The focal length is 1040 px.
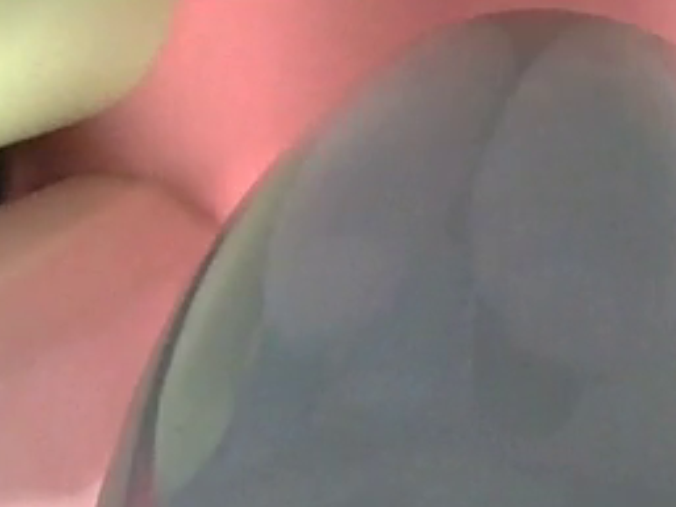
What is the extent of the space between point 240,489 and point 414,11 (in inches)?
6.56

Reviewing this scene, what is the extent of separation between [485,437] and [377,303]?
1.3cm

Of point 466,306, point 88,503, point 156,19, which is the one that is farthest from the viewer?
point 156,19

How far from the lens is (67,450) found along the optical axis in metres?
0.186

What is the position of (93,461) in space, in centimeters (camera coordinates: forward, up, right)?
(19.0, -3.7, -4.3)

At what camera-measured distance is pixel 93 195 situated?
242mm

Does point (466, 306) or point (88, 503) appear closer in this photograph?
point (466, 306)

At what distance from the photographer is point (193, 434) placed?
0.231 feet

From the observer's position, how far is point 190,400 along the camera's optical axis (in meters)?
0.072

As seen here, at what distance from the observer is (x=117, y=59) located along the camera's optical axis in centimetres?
22.5

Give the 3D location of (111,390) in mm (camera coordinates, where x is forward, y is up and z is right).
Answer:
(199, -26, -42)

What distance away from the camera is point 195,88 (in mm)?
240

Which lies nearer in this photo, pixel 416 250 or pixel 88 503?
pixel 416 250

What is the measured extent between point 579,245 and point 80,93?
170mm

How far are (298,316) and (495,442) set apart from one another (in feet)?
0.056

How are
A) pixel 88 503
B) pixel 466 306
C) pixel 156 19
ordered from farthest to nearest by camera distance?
pixel 156 19
pixel 88 503
pixel 466 306

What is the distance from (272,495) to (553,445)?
0.017 m

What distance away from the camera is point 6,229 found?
0.726ft

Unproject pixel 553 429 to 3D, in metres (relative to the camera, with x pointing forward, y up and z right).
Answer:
(0.062, -0.011, 0.013)

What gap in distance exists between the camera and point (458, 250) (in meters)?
0.071

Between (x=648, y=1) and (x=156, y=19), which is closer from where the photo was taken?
(x=648, y=1)

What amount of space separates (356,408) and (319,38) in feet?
0.559

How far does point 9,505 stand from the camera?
0.571 feet
